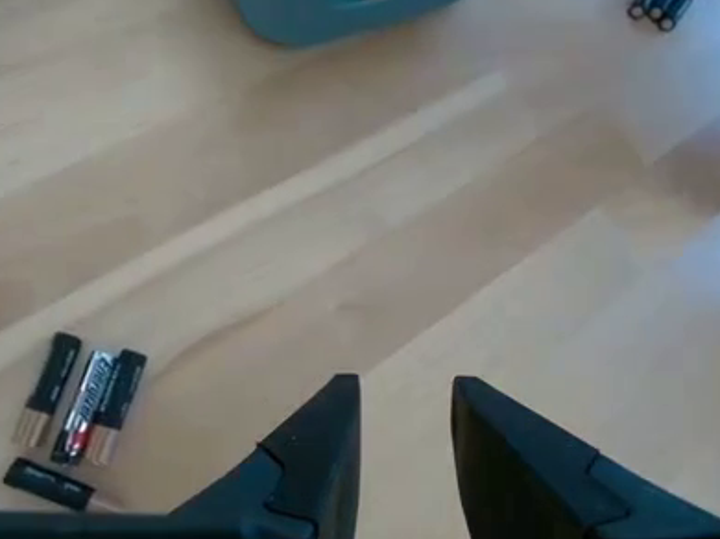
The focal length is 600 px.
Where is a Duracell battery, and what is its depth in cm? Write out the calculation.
Pixel: (36, 419)
Opposite edges: (25, 445), (69, 335)
Apparent size = sqrt((69 - 25)**2 + (445 - 335)**2) = 118 px
True size ~ 4.2 cm
Depth = focal length * true size / apparent size = 600 * 4.2 / 118 = 21.4 cm
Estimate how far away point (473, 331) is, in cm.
28.8
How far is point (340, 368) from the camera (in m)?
0.263
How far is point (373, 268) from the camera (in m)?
0.278
